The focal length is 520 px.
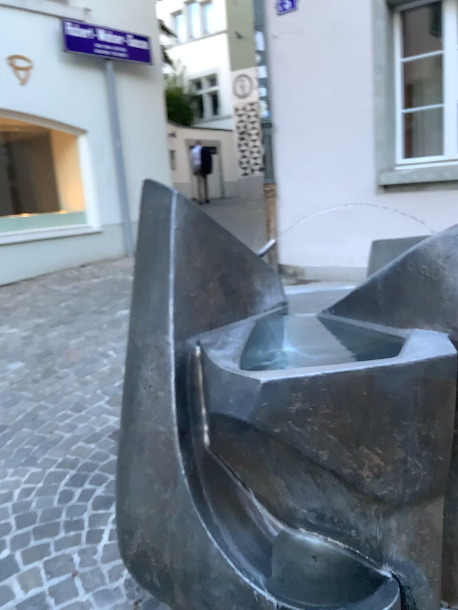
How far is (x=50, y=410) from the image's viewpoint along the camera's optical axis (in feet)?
9.04

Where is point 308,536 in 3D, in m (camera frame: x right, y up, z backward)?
(0.21, -0.62, -1.35)

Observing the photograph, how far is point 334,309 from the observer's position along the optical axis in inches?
55.2

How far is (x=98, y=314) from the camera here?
4230 mm

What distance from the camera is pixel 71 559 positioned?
1.72m

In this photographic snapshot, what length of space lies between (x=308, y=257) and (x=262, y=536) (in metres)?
3.69

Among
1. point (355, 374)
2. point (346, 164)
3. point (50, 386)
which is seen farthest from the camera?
point (346, 164)

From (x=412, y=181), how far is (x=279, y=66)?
1.65m

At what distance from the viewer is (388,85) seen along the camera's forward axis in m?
4.23

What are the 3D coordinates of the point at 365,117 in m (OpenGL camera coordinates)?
(1.16, 1.54, -4.39)

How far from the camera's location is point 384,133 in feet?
14.1

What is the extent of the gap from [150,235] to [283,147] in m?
3.79

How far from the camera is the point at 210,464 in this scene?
4.48 ft

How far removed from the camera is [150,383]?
51.2 inches

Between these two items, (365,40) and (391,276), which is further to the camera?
(365,40)

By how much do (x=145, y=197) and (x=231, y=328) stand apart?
42 centimetres

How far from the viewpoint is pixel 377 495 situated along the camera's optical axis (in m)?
1.10

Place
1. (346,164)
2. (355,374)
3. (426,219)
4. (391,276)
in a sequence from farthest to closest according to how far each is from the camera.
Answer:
(346,164)
(426,219)
(391,276)
(355,374)

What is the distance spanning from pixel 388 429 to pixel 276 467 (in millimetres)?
256

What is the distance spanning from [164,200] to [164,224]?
0.21 feet

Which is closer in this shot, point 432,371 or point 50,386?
point 432,371

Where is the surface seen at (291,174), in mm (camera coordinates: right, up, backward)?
(588, 1161, -4840)

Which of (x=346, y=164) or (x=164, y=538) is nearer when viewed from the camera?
(x=164, y=538)
